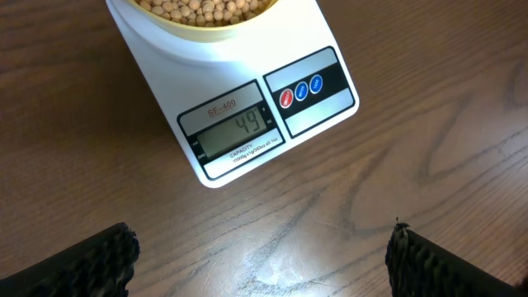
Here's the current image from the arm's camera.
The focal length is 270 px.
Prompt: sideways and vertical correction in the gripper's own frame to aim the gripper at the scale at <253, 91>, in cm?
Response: Left: 0.9 cm, up: 2.1 cm.

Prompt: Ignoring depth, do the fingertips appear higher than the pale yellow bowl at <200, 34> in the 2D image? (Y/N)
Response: N.

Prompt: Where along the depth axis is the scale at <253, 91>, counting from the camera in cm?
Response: 20.7 cm.

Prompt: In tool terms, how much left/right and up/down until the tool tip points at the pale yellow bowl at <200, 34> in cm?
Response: Left: 4.0 cm, up: 6.3 cm.

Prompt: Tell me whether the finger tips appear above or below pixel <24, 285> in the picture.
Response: Above.

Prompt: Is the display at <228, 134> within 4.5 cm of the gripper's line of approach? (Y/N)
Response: Y.

